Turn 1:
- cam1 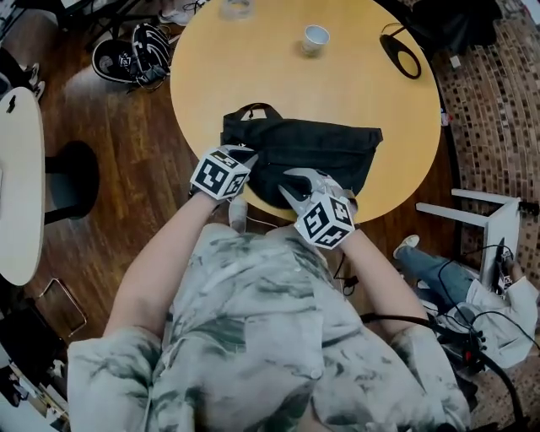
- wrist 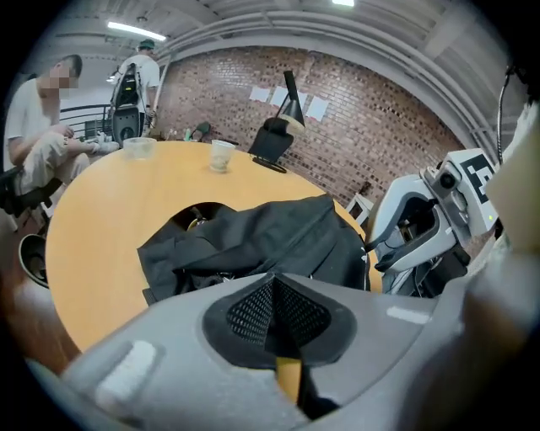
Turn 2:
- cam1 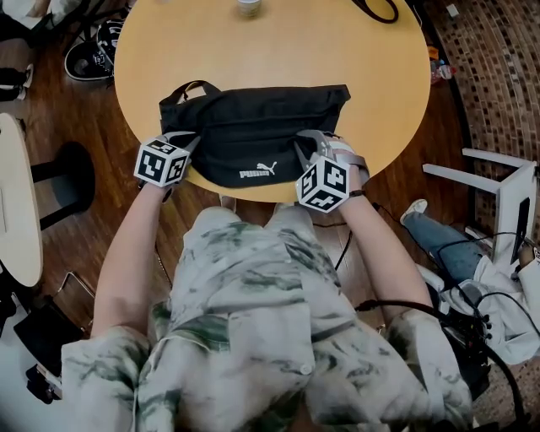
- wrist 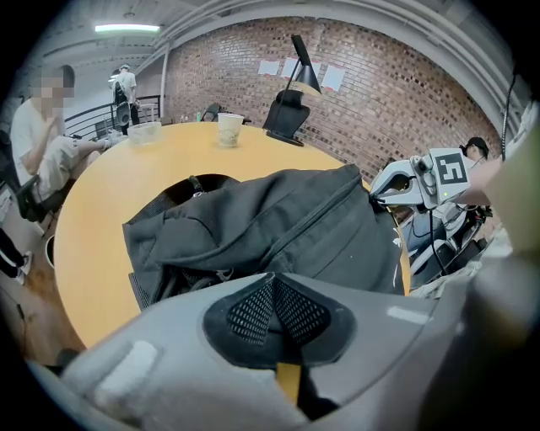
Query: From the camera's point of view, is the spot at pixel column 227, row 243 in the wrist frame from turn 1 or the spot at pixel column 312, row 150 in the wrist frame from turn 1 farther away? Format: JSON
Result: {"answer": "spot at pixel column 312, row 150 in the wrist frame from turn 1"}
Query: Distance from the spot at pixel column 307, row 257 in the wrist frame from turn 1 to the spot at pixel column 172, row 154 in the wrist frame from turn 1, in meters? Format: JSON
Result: {"answer_m": 0.529}
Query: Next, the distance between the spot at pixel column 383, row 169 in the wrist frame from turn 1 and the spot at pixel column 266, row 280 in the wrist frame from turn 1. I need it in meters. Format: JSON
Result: {"answer_m": 1.997}
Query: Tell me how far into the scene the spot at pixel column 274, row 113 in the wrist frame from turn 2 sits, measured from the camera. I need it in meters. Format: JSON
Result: {"answer_m": 1.176}
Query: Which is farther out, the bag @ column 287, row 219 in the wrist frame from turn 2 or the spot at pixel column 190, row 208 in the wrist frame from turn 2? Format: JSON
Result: {"answer": "bag @ column 287, row 219 in the wrist frame from turn 2"}
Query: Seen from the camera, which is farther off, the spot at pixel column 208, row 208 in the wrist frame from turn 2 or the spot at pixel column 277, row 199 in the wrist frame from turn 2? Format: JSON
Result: {"answer": "spot at pixel column 277, row 199 in the wrist frame from turn 2"}
